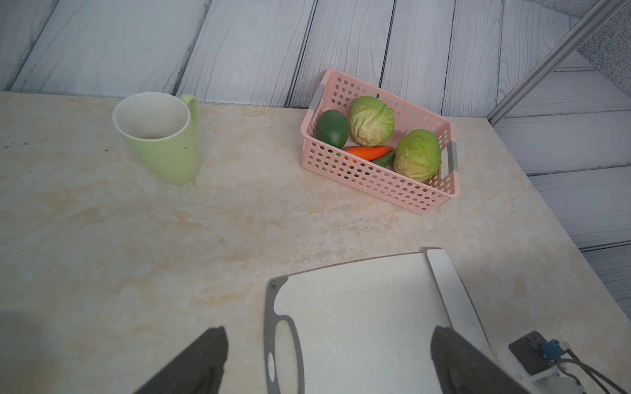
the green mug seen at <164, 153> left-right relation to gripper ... left
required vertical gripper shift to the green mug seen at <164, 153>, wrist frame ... 1.7 centimeters up
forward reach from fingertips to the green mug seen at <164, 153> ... 21.3 centimeters
